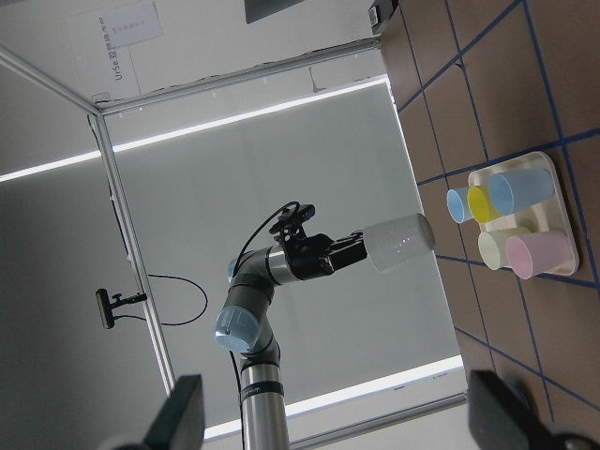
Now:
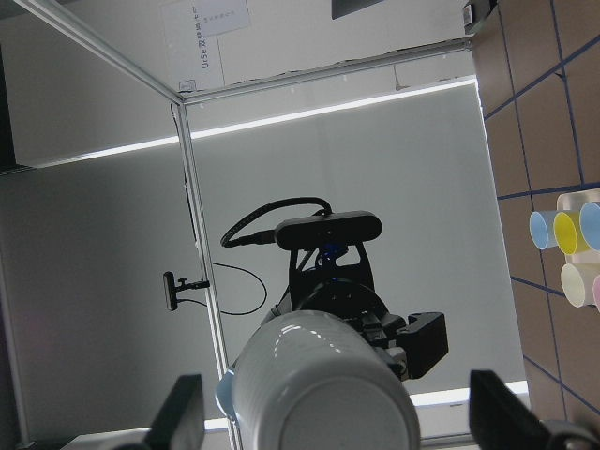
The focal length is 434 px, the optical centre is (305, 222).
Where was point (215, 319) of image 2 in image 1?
[156, 332]
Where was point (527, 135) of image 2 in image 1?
[437, 123]
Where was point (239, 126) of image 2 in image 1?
[160, 136]
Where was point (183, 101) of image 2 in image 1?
[100, 112]
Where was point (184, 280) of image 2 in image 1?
[119, 296]
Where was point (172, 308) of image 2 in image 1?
[109, 326]
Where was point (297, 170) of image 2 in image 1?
[225, 176]
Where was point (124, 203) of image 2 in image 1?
[41, 227]
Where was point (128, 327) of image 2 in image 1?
[59, 358]
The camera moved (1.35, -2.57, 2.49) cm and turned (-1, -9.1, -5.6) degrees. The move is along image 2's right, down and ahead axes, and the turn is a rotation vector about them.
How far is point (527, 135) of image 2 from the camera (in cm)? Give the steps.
In image 1: (437, 123)
Lens distortion: small
With the camera's turn undone = (437, 123) rotated by (1, 9.1, 5.6) degrees = (528, 126)
Disparity in y = 126 − 135 = -9 px, too small to triangulate
Estimated depth ≈ 102.7 cm
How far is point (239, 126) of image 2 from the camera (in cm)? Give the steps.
In image 1: (160, 136)
Lens distortion: small
With the camera's turn undone = (160, 136) rotated by (1, 9.1, 5.6) degrees = (242, 121)
Disparity in y = 121 − 126 = -5 px, too small to triangulate
Estimated depth ≈ 229.2 cm
